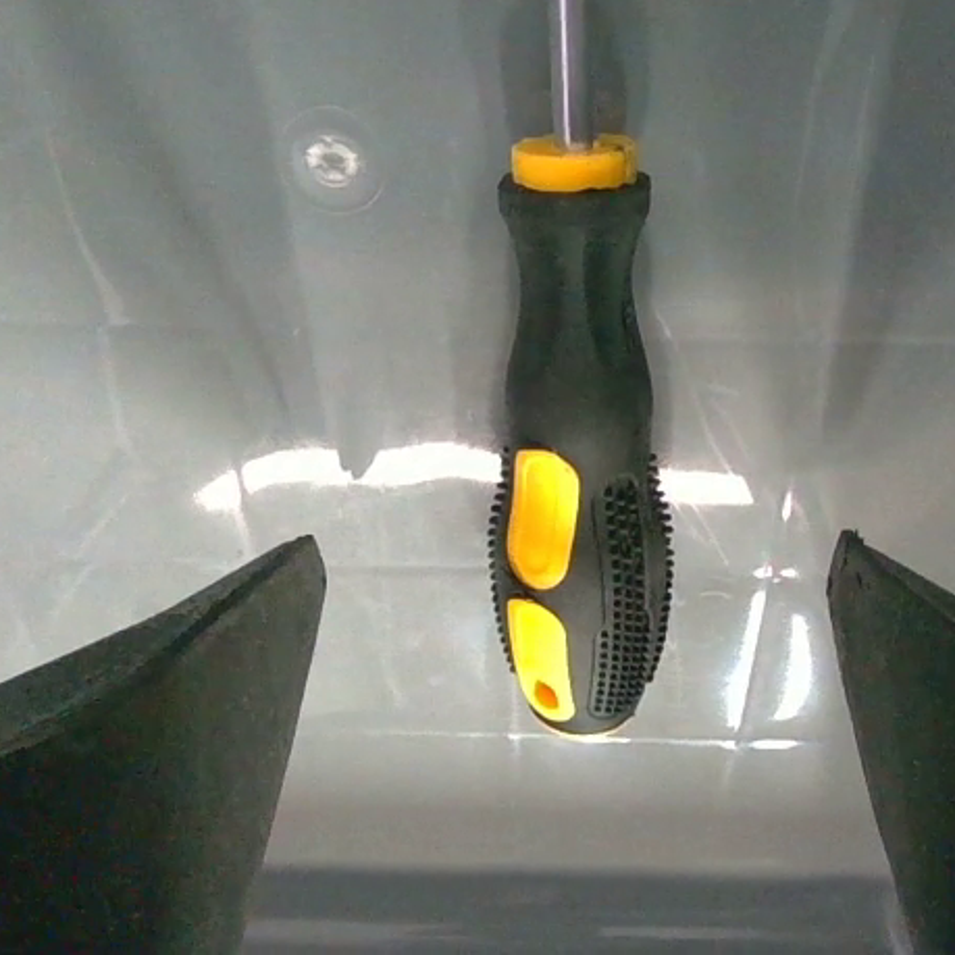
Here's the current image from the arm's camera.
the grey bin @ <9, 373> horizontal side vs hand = left
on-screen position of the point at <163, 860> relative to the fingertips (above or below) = below
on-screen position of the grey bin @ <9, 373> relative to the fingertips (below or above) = above
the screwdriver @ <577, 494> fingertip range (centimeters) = 2
